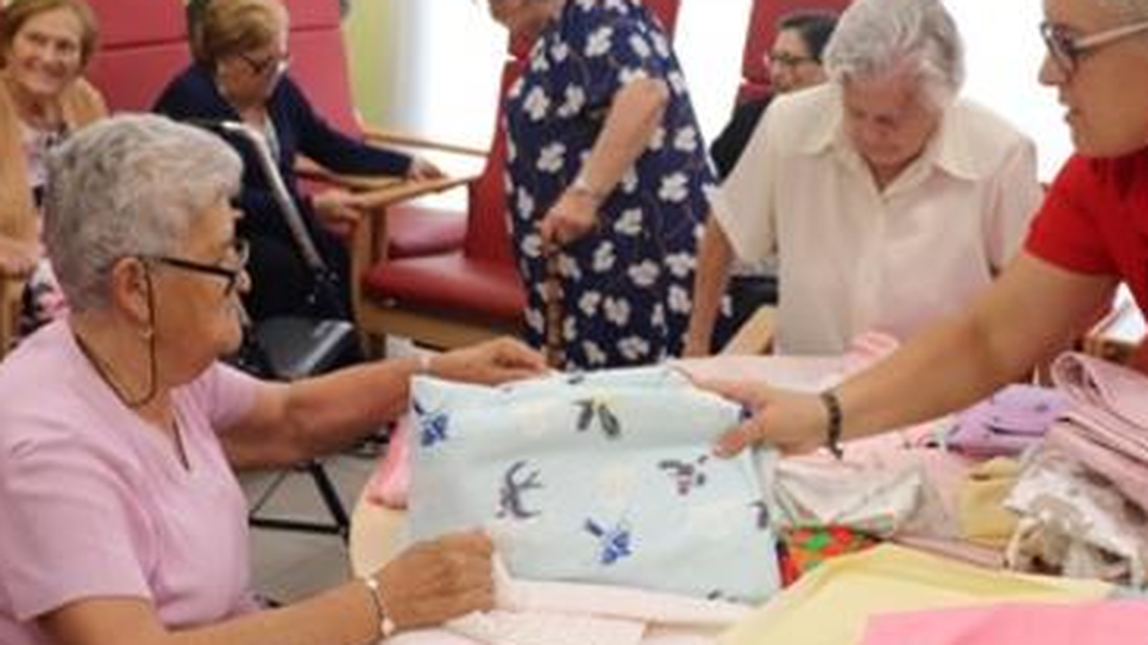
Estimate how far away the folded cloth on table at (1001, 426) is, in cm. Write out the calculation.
Endpoints: (950, 450), (1055, 391)
Real size ≈ 14.5 cm
Size in pixels = √((1055 − 950)² + (450 − 391)²) = 120 px
Focal length ≈ 1550 px
Distance = focal length × real size ÷ size in pixels = 1550 × 14.5 ÷ 120 = 187.3 cm
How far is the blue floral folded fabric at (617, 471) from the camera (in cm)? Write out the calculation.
Endpoints: (407, 485), (770, 485)
Real size ≈ 35.0 cm
Size in pixels = 770 − 407 = 363 px
Distance = focal length × real size ÷ size in pixels = 1550 × 35.0 ÷ 363 = 149.4 cm
